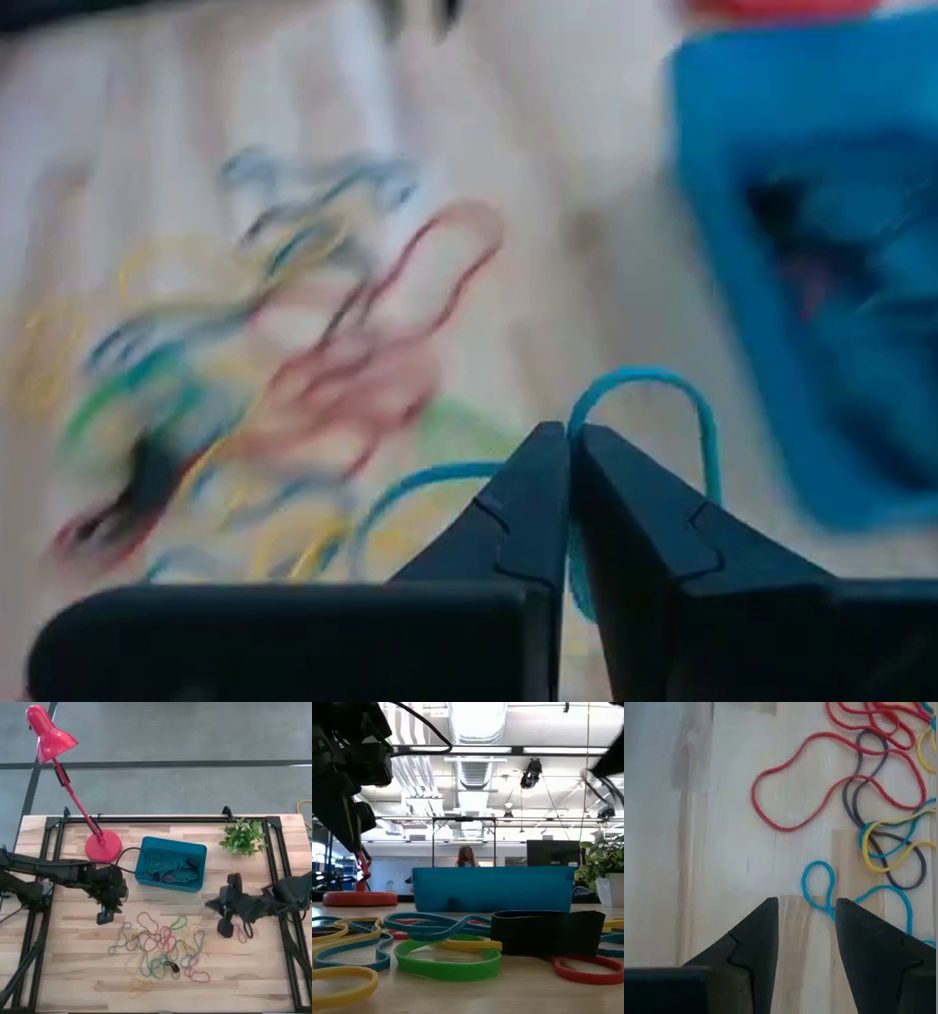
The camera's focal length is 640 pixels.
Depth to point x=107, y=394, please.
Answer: It's about 330 millimetres away.
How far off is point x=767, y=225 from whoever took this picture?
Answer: 319 millimetres or so.
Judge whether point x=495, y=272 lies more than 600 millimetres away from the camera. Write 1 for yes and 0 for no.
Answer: 0
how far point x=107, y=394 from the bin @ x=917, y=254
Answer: 413 millimetres
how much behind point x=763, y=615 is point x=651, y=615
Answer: I'd say 23 millimetres.
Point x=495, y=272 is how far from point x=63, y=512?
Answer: I'd say 230 millimetres.
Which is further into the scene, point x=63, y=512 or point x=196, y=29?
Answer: Looks like point x=196, y=29.
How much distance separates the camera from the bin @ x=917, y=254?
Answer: Roughly 305 millimetres.
